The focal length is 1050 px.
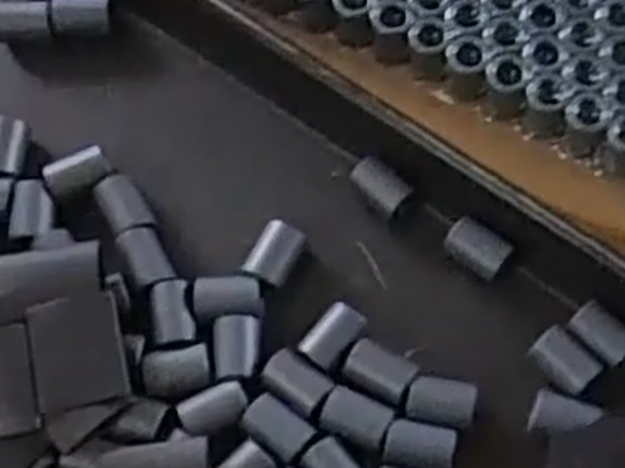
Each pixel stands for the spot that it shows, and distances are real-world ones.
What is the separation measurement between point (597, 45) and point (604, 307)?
0.280 ft

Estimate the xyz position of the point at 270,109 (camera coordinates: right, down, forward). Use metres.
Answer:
(-0.014, -0.042, 0.358)

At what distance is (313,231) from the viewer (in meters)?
0.344

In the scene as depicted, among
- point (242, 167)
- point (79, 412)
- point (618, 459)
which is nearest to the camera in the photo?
point (618, 459)

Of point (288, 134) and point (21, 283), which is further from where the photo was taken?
point (288, 134)

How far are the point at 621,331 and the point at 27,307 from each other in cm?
17.7

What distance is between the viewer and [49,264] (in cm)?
32.5

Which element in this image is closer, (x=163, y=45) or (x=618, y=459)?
(x=618, y=459)

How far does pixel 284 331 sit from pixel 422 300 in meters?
0.046

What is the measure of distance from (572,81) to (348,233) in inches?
3.43

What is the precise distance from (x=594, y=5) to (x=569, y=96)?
35 mm

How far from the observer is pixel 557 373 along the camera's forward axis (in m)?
0.308

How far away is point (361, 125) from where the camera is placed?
0.349 meters

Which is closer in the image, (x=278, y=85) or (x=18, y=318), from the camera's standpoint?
(x=18, y=318)

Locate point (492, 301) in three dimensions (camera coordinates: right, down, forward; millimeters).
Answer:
(57, 21, 328)

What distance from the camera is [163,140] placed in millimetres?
362

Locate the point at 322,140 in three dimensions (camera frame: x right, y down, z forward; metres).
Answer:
(0.004, -0.031, 0.352)

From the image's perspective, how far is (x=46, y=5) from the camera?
0.368m

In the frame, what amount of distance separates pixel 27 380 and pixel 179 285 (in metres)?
0.052

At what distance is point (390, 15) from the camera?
1.137 ft

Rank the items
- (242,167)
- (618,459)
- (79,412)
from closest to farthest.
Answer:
1. (618,459)
2. (79,412)
3. (242,167)

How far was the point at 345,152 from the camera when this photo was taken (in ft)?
1.147

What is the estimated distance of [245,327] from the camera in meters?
0.324
